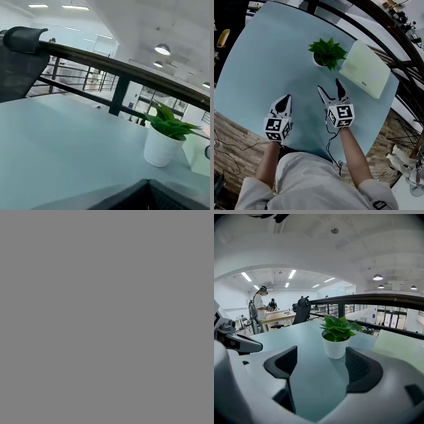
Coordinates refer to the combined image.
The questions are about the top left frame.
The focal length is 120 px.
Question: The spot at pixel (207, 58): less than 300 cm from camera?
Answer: no

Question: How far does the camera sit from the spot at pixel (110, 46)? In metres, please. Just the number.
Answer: 4.937

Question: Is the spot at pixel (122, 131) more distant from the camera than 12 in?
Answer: yes

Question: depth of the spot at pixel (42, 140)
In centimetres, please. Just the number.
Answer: 29.3

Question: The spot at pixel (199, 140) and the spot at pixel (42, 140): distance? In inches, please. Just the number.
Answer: 22.4

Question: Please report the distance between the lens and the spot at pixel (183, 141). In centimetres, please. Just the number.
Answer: 24.9

